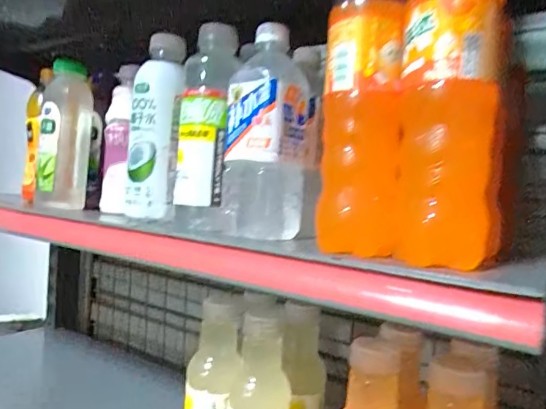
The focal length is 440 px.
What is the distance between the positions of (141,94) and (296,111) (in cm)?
19.1

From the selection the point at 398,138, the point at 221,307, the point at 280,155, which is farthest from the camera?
the point at 221,307

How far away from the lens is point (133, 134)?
498 mm

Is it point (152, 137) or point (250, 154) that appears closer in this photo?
point (250, 154)

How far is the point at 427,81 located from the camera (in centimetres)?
29.1

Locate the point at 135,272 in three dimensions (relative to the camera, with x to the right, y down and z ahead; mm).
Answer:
(-285, 141, 921)

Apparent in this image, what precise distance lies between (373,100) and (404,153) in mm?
45

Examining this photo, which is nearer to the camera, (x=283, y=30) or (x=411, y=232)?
(x=411, y=232)

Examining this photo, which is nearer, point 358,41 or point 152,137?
point 358,41

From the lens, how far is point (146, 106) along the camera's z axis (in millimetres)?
484

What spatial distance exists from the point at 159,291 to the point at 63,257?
25.9cm

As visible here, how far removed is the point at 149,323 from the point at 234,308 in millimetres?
506

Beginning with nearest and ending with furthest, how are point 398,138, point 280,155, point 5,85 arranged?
point 398,138, point 280,155, point 5,85

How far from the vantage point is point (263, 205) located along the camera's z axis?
0.396 metres

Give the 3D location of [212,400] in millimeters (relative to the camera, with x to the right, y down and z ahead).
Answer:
(-63, 205, 462)

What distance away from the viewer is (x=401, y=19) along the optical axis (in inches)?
12.26

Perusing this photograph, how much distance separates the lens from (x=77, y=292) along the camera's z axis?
100.3 centimetres

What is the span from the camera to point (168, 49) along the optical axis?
0.520 metres

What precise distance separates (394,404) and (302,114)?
26.3 cm

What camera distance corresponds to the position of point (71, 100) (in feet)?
1.959

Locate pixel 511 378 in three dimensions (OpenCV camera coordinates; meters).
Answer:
(0.243, 0.177, 0.452)

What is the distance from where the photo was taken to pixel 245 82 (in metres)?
0.397
